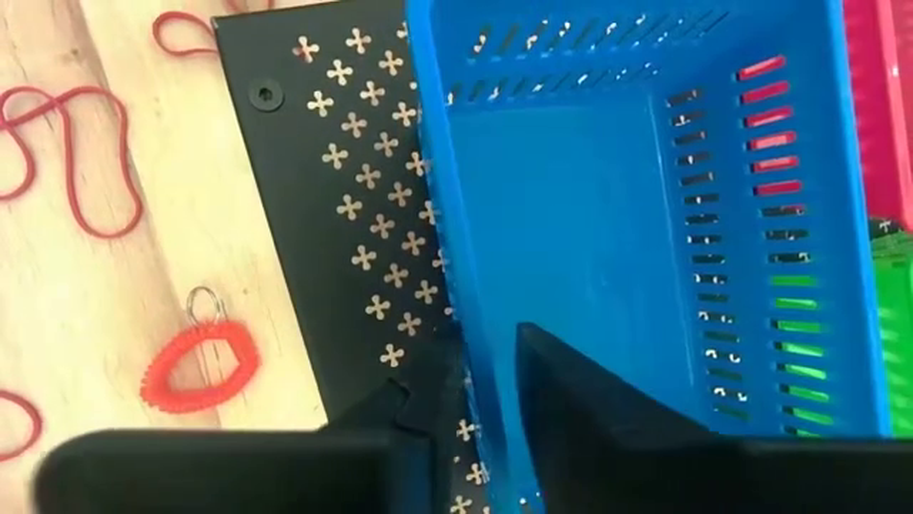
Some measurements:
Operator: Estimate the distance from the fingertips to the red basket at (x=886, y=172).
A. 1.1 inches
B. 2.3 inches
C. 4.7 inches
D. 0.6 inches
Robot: C. 4.7 inches
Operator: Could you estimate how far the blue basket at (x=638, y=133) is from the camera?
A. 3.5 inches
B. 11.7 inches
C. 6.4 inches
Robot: C. 6.4 inches
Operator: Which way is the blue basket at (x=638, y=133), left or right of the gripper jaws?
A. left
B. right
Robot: B. right
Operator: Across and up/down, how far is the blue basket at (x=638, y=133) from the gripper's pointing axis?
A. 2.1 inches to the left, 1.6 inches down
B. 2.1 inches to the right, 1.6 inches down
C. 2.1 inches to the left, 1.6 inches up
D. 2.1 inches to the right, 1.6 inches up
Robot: D. 2.1 inches to the right, 1.6 inches up
